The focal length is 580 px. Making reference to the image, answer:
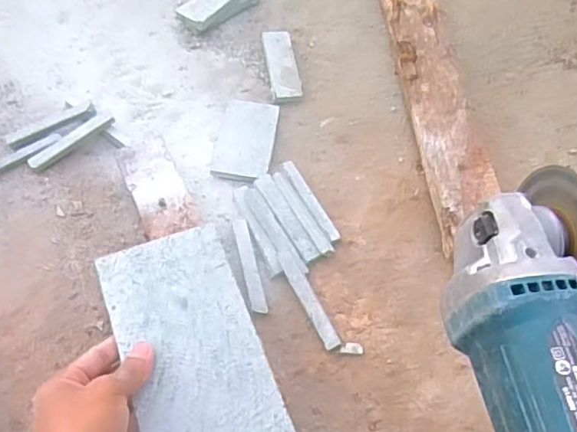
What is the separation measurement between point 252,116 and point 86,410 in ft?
1.228

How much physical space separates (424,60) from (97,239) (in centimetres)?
40.0

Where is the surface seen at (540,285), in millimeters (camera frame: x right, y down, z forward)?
(127, 35, 297)

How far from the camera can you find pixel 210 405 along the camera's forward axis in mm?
408

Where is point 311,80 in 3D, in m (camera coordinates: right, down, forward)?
(0.026, -0.158, 0.675)

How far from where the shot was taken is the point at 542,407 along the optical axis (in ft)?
0.900

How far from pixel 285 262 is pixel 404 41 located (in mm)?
309

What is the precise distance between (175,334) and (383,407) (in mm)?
191

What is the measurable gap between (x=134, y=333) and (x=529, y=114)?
0.488 metres

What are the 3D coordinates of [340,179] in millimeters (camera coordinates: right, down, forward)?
(54, -38, 610)

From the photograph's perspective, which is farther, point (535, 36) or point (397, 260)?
point (535, 36)

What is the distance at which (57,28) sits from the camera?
710 millimetres

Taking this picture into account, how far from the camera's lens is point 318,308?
0.522 meters

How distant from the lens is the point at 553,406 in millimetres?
272

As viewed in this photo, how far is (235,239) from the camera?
0.565 meters

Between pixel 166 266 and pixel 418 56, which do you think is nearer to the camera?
pixel 166 266

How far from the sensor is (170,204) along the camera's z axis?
541 mm

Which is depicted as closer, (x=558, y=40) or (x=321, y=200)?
(x=321, y=200)

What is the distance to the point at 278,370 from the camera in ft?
1.674

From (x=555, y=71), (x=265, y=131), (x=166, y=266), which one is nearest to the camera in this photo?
(x=166, y=266)

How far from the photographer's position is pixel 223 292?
0.454 meters

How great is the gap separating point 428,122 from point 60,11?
1.579 feet

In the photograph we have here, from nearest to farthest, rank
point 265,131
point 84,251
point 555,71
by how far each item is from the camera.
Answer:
point 84,251
point 265,131
point 555,71
